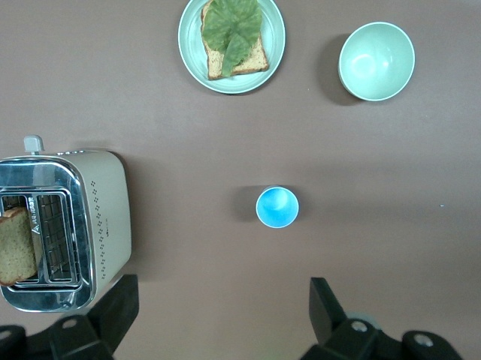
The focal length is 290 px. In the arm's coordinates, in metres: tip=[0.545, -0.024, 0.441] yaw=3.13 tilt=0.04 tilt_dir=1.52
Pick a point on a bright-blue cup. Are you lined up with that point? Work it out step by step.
Bright-blue cup: at (278, 205)
Going straight down, the gripper lands at: (238, 185)
Error right in the image ~ 0.083 m
Error up in the image ~ -0.043 m
Image right, in the arm's axes = (cos(yaw), sin(yaw)) = (cos(3.13), sin(3.13)) = (-1.000, 0.012)
Image up, in the arm's axes = (-sin(yaw), cos(yaw)) = (-0.012, -1.000)
Move = error right * image right + error up * image up = 0.083 * (-1.000, 0.012) + (-0.043) * (-0.012, -1.000) = (-0.082, 0.044) m
Goal = tip + move = (0.545, -0.024) + (-0.082, 0.044) = (0.463, 0.020) m
Distance to move = sqrt((-0.082)**2 + 0.044**2) = 0.093 m
Lined up (within 0.02 m)? 0.093 >= 0.02, so no
